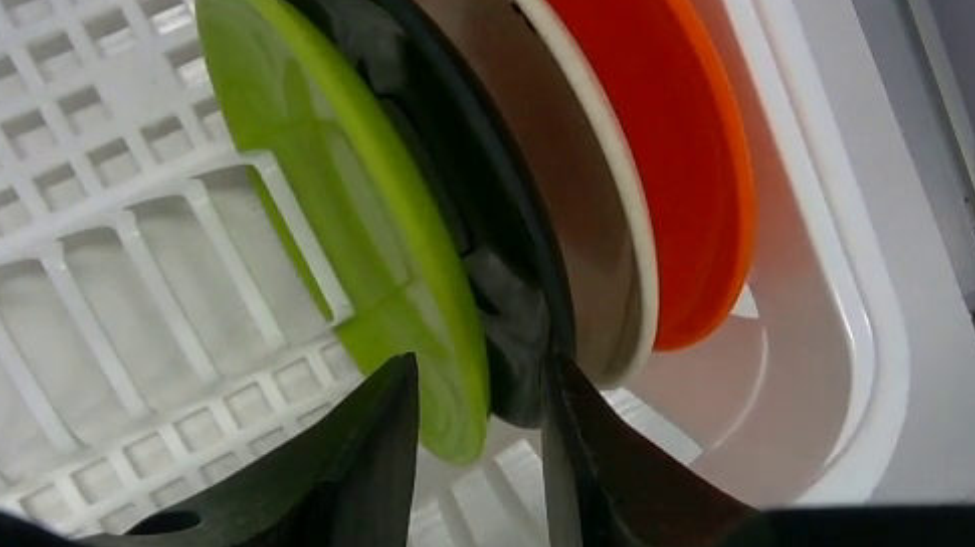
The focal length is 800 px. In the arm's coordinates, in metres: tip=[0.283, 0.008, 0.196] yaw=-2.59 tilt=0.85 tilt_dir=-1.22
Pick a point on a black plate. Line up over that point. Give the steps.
Black plate: at (433, 95)
Going straight down, the gripper lands at: (455, 348)
Gap right in the image: about -0.004 m
Gap up in the image: about 0.055 m
Image right, in the arm's axes = (cos(yaw), sin(yaw)) = (cos(-2.59), sin(-2.59)) = (-0.852, -0.524)
Image up, in the arm's axes = (-sin(yaw), cos(yaw)) = (0.524, -0.852)
Move = gap right * image right + gap up * image up = -0.004 * (-0.852, -0.524) + 0.055 * (0.524, -0.852) = (0.032, -0.045) m
Goal = tip + move = (0.283, 0.008) + (0.032, -0.045) = (0.315, -0.037) m
Distance to move = sqrt(0.032^2 + (-0.045)^2) = 0.055 m
Lined up already (within 0.02 m)? 0.055 >= 0.02, so no
